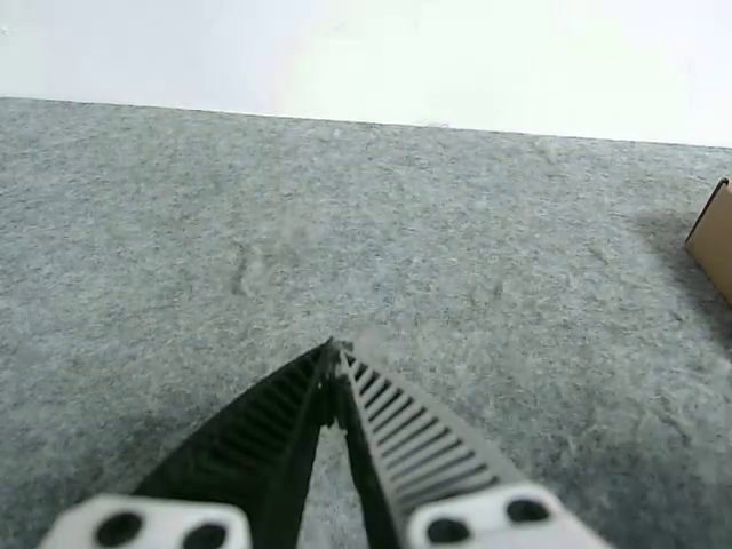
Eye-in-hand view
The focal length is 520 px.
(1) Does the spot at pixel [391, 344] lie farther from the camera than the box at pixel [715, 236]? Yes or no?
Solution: No
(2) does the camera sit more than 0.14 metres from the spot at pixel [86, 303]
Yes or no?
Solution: Yes
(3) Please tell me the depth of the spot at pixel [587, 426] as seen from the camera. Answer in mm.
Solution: About 234 millimetres
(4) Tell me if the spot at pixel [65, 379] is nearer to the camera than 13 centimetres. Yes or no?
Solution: No
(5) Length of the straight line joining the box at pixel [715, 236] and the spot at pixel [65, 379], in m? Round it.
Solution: About 0.36 metres
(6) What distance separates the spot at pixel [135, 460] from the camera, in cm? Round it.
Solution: About 21 centimetres
